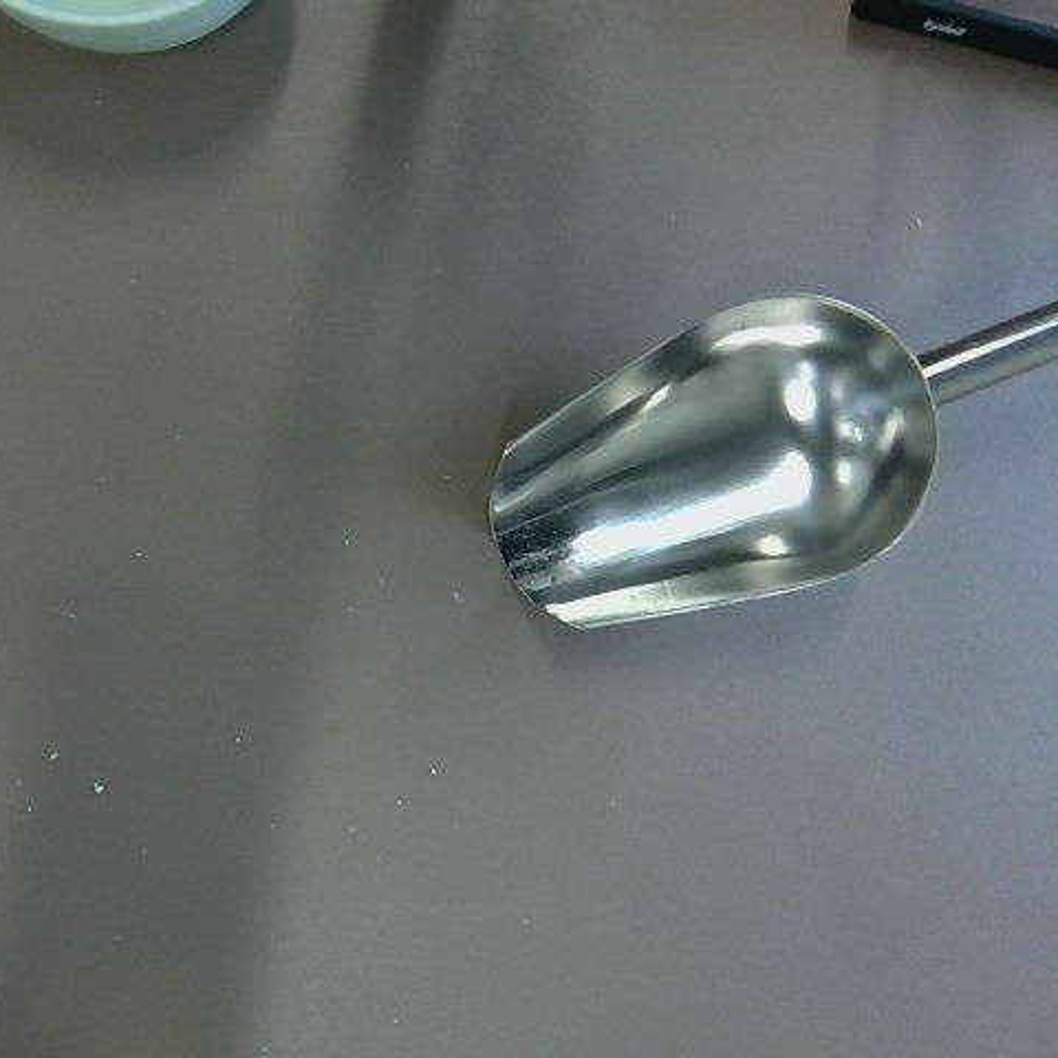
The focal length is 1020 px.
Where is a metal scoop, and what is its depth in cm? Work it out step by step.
Location: (752, 461)
Edge pixels: (783, 298), (838, 573)
Size in pixels = sqrt((838 - 783)^2 + (573 - 298)^2) = 280 px
Actual size: about 9.2 cm
Distance from the camera = focal length * actual size / size in pixels = 1020 * 9.2 / 280 = 33.5 cm
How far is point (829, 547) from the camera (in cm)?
34.0
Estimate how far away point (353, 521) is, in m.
0.37
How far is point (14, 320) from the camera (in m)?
0.37
